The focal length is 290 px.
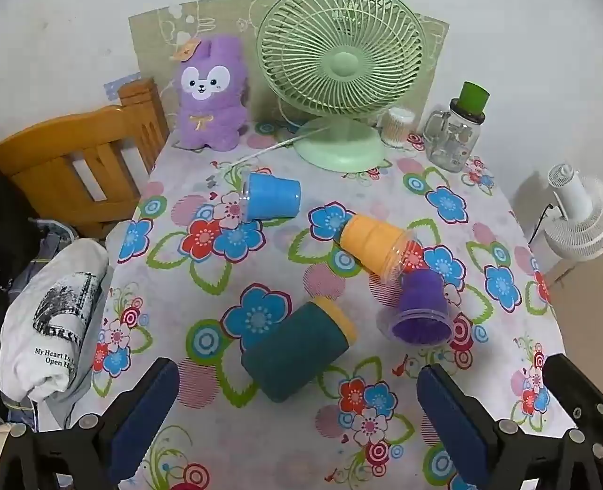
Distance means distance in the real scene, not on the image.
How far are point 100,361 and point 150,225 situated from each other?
221 mm

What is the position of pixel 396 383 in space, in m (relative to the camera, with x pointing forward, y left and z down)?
(0.293, -0.111, 0.158)

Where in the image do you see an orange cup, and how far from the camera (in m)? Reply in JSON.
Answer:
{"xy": [381, 242], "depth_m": 0.334}

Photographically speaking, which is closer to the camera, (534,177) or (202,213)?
(202,213)

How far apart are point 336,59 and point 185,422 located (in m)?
0.452

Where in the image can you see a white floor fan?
(581, 214)

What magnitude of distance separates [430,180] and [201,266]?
433 mm

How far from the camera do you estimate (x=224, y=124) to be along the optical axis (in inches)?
18.85

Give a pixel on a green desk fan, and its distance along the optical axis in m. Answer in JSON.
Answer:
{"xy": [341, 73], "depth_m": 0.311}

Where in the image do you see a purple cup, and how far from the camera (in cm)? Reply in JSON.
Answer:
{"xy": [423, 310], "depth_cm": 27.2}

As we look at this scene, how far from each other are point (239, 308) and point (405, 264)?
0.233 meters

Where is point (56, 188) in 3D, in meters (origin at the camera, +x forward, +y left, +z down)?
(0.590, 0.689, -0.187)

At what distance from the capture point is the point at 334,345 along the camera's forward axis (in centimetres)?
27.2

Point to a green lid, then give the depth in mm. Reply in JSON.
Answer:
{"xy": [474, 98], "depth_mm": 403}

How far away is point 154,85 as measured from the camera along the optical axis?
461 millimetres

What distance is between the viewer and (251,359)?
0.846 feet

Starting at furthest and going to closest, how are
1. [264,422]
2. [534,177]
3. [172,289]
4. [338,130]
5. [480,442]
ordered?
[534,177] > [338,130] > [172,289] > [264,422] > [480,442]

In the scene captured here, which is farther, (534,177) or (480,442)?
(534,177)

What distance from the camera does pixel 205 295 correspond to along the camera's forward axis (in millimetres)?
348

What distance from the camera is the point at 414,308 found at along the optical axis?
276 mm

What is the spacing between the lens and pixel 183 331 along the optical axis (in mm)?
318

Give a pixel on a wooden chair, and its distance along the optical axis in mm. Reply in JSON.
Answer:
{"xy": [73, 157], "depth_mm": 556}

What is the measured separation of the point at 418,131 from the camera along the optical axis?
614 millimetres
